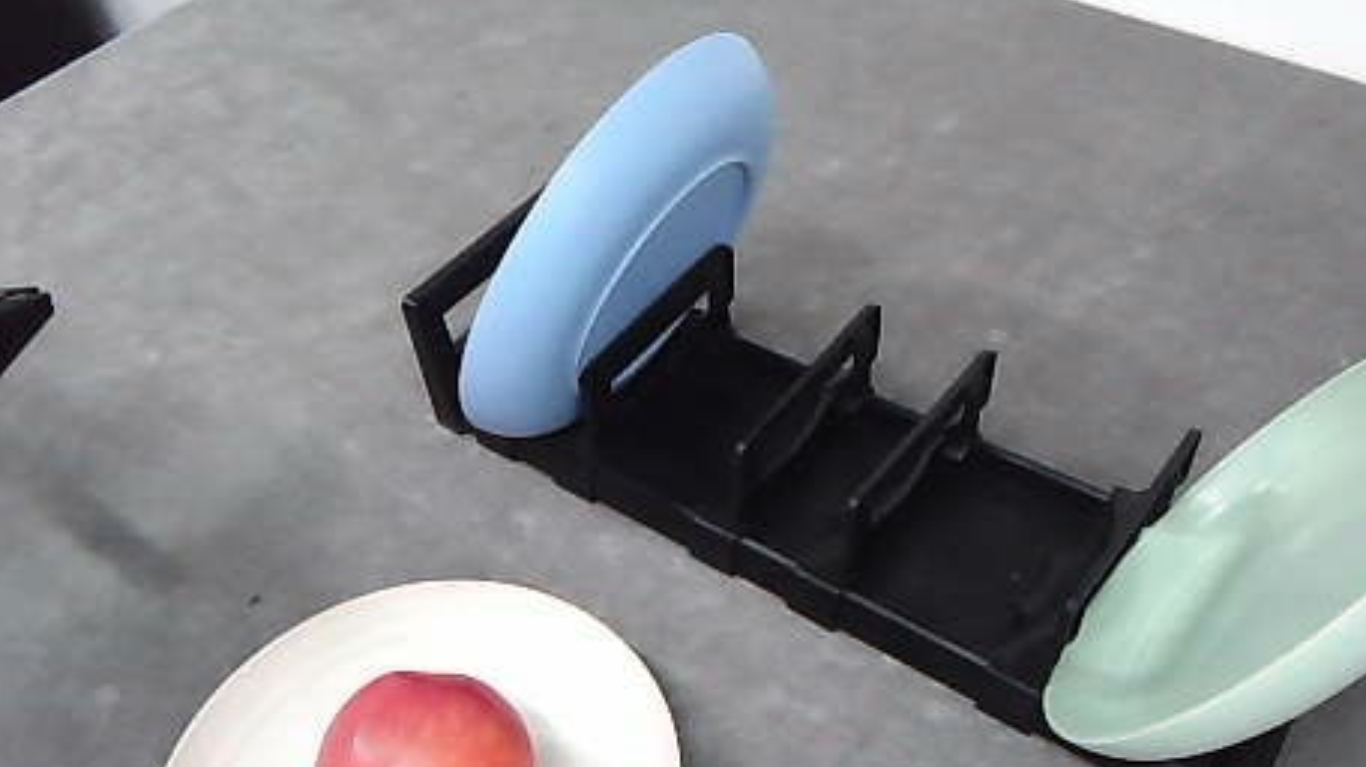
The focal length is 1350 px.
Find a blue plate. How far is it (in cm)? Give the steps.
Location: (660, 184)
Endpoints: (465, 406), (763, 69)
Size in pixels = sqrt((763 - 465)**2 + (406 - 69)**2) = 450 px
Physical size ~ 18.2 cm
Depth = focal length * physical size / size in pixels = 1350 * 18.2 / 450 = 54.6 cm
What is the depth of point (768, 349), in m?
0.674
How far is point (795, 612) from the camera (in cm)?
57.0
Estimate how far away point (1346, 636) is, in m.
0.369
